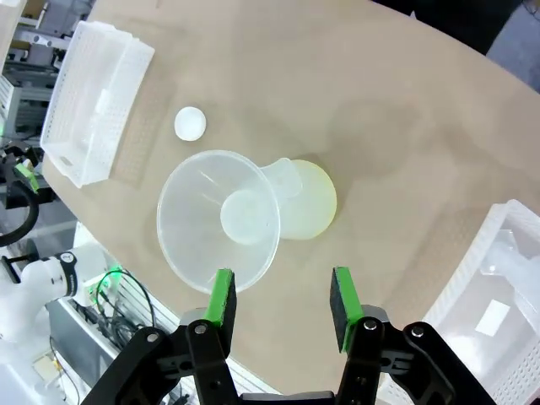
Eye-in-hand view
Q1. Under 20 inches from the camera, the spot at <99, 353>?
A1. no

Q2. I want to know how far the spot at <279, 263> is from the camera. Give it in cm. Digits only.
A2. 43.0

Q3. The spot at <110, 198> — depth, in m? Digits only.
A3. 0.547

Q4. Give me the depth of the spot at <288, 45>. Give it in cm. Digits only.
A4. 38.8

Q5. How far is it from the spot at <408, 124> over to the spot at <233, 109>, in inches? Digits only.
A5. 9.6

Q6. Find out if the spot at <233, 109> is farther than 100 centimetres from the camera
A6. no

